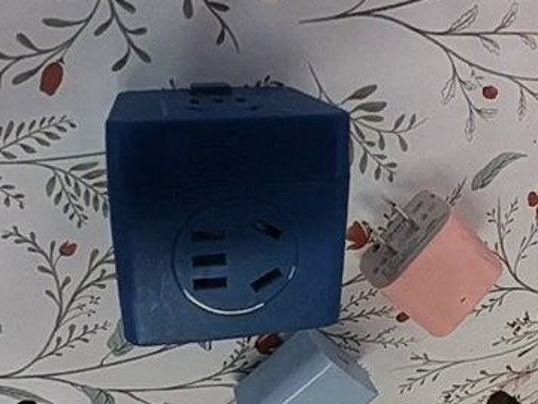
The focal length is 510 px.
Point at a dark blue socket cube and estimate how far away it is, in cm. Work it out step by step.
Pixel: (229, 180)
Opposite edges: (110, 219), (347, 203)
Size in the image = √((347 − 110)² + (219 − 203)²) = 238 px
Physical size ≈ 5.7 cm
Depth = focal length × physical size / size in the image = 510 × 5.7 / 238 = 12.2 cm
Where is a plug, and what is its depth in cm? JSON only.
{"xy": [308, 389], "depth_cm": 18.1}
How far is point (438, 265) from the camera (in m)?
0.177
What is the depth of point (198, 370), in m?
0.198
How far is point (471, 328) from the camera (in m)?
0.226
